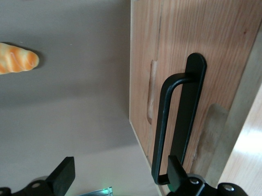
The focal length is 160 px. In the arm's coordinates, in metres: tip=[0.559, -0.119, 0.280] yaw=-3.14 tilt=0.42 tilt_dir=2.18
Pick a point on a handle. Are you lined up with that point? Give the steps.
Handle: pixel (177, 123)
Where the gripper would land: (99, 69)
Offset right in the image: about 0.078 m
Offset up in the image: about 0.002 m
Image right, in the arm's axes = (cos(yaw), sin(yaw)) = (cos(-3.14), sin(-3.14)) = (-1.000, -0.002)
Image up, in the arm's axes = (-sin(yaw), cos(yaw)) = (0.002, -1.000)
Move = offset right * image right + offset up * image up = 0.078 * (-1.000, -0.002) + 0.002 * (0.002, -1.000) = (-0.078, -0.002) m
Target = tip + move = (0.559, -0.119) + (-0.078, -0.002) = (0.481, -0.121) m
Length of the move = sqrt((-0.078)^2 + (-0.002)^2) = 0.078 m
Lined up (within 0.02 m)? 0.078 >= 0.02, so no
